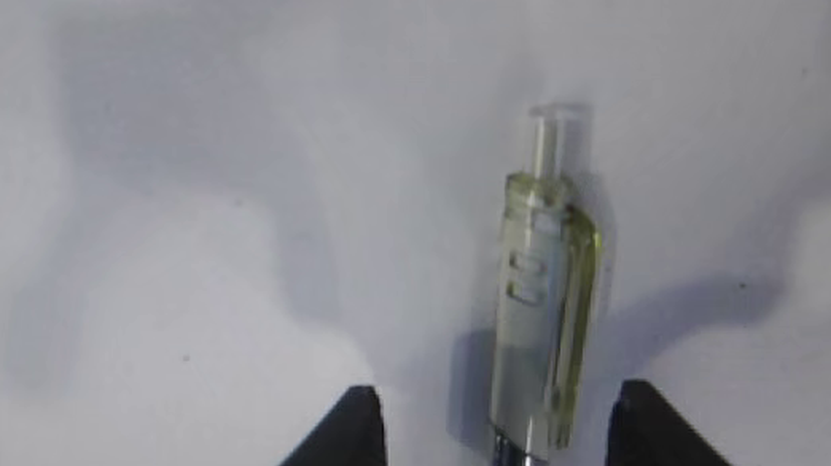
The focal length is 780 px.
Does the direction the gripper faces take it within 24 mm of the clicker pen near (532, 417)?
yep
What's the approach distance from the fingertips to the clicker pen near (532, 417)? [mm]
6
